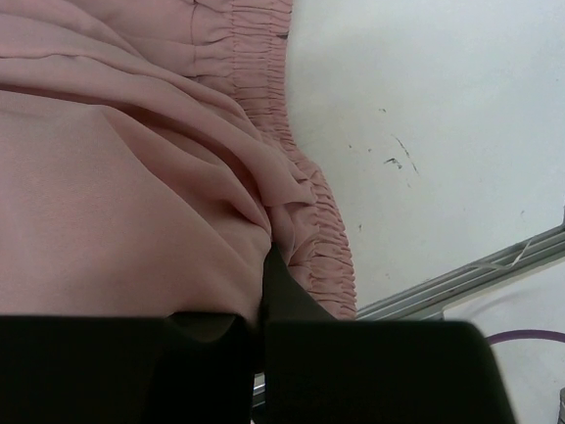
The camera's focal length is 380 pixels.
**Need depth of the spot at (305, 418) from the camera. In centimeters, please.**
~2.9 cm.

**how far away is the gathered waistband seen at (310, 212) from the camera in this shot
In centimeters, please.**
~16.9 cm.

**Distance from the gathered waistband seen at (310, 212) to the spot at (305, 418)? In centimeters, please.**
~14.1 cm.

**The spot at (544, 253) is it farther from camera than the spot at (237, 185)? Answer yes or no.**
Yes.

